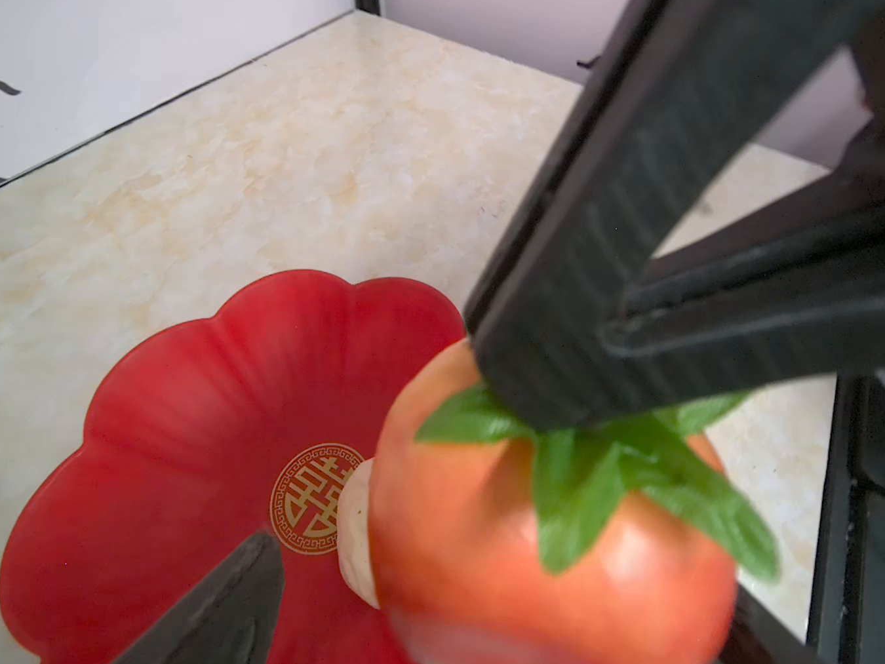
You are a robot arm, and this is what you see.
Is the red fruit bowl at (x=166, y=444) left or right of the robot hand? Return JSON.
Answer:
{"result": "left"}
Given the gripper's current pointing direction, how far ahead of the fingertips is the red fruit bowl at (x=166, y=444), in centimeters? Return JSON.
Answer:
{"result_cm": 13.4}
